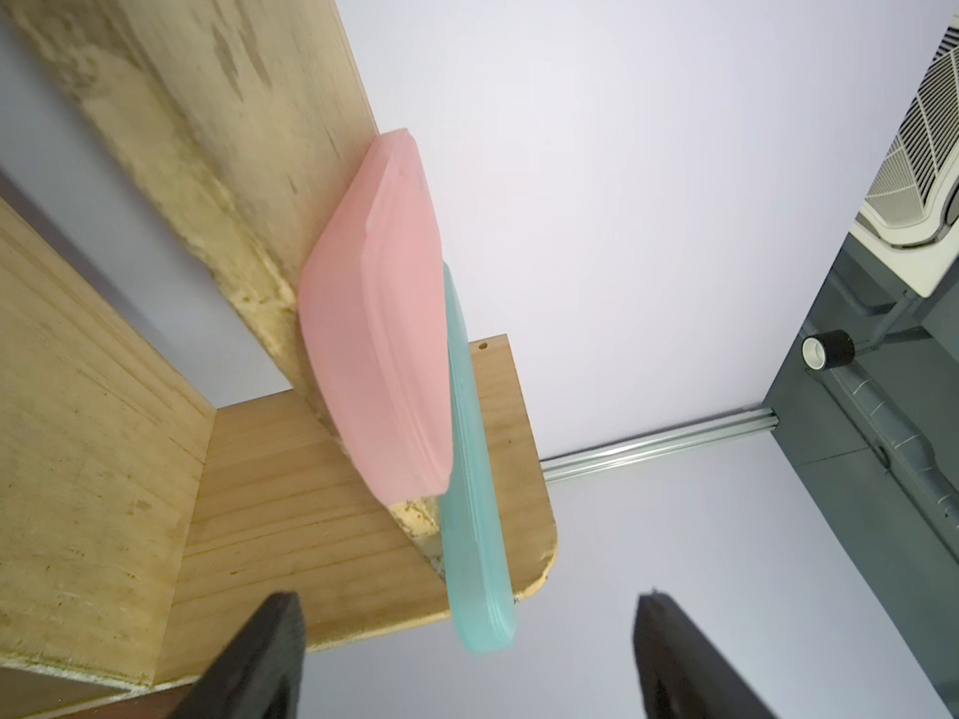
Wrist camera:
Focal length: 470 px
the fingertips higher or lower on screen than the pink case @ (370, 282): Lower.
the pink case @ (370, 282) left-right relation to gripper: Left.
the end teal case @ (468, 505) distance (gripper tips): 11.0 cm.
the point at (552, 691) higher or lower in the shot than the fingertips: Lower.
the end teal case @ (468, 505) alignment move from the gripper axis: 0.8 cm left / 6.5 cm down.
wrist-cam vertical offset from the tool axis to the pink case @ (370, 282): 4.9 cm up.
